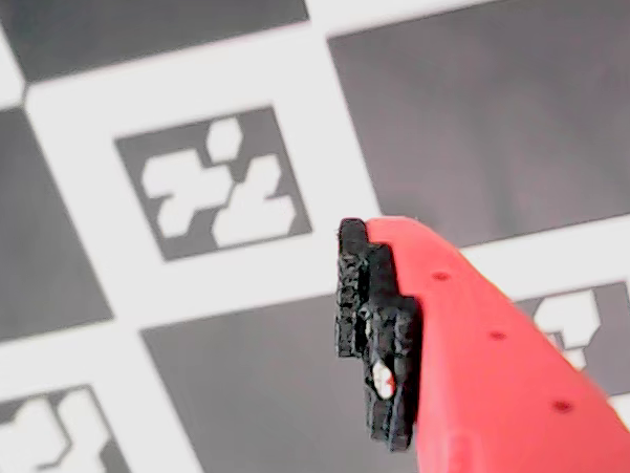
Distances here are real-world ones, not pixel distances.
Say how far pixel <166, 403> is from pixel <318, 260>. About 0.062 m.
In this photo, does pixel <324, 254> lie less than 0.07 m from the point the shot was taken from? Write 1 for yes and 0 for no. 0
Which is more close to camera, pixel <527, 101> or pixel <166, 403>? Pixel <527, 101>.
How far off is pixel <324, 254> from pixel <251, 189>? About 0.024 m.
Say the depth of pixel <318, 260>. About 0.168 m.
Tell me the distance from the camera to pixel <247, 216>. About 0.163 m.
I'd like the distance from the camera to pixel <571, 128>. About 0.151 m.
